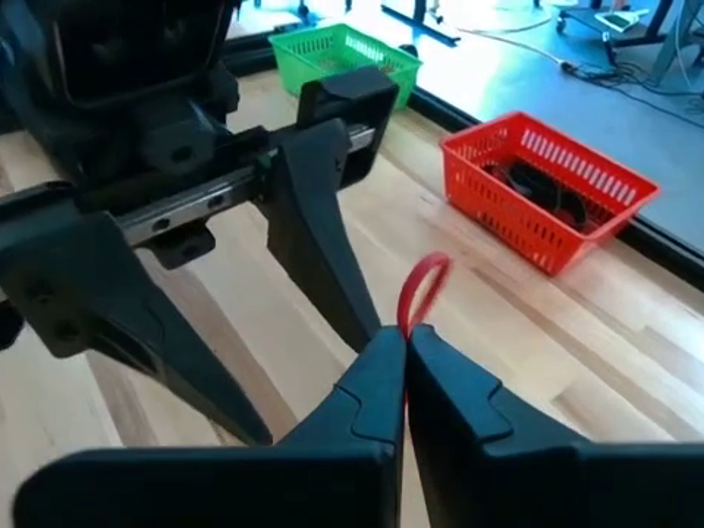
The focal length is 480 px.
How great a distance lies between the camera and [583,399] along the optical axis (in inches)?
11.84

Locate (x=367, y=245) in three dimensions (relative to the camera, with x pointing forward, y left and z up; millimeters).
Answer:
(393, -13, 15)

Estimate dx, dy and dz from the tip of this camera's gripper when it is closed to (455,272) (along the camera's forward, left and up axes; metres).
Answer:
(0.267, -0.069, 0.012)

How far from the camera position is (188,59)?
0.145 meters

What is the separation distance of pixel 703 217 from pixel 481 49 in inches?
67.36

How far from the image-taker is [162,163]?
0.148 metres

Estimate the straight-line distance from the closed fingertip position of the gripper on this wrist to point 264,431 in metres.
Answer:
0.049

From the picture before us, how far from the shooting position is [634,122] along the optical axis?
235.8 centimetres

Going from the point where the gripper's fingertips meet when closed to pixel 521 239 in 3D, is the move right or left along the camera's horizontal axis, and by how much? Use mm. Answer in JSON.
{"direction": "right", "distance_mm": 124}

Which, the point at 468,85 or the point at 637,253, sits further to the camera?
the point at 468,85

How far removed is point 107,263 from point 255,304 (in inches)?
8.61

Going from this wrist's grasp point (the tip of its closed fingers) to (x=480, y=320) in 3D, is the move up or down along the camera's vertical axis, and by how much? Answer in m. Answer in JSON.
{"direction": "down", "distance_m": 0.023}

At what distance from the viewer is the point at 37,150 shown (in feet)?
1.529

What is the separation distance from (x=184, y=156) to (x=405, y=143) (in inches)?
15.19

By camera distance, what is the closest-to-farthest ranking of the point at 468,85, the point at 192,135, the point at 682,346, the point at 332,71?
the point at 192,135, the point at 682,346, the point at 332,71, the point at 468,85

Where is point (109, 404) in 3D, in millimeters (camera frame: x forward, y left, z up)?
(284, 144, -83)

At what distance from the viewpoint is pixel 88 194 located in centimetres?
14.0

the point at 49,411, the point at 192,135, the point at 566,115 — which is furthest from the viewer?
the point at 566,115

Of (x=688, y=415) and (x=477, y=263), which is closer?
(x=688, y=415)

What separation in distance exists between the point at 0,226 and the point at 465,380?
0.122 meters

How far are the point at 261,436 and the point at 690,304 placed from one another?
1.223ft

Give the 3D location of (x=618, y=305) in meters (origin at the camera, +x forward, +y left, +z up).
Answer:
(0.358, -0.204, -0.032)

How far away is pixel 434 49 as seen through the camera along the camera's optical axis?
9.529ft

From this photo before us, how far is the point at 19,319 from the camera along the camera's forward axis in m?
0.155

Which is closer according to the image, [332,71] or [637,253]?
[637,253]

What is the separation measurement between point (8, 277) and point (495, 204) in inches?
13.30

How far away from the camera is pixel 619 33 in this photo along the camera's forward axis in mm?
2869
